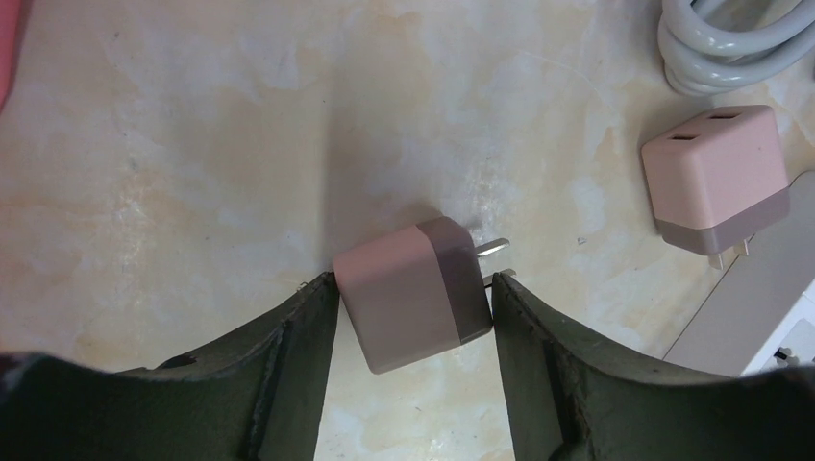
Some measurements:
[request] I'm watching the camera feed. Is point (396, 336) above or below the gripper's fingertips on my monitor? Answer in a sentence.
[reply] In the image, point (396, 336) is below the gripper's fingertips.
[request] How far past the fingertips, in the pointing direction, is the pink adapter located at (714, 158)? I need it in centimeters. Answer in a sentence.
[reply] Only counting the approach direction, the pink adapter located at (714, 158) is forward of the fingertip plane by 3.1 centimeters.
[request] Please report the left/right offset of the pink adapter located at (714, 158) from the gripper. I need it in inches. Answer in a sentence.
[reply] In the left-right direction, the pink adapter located at (714, 158) is displaced from the claw by 4.1 inches right.
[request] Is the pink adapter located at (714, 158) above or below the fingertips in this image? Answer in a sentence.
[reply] The pink adapter located at (714, 158) appears above the fingertips in the image.
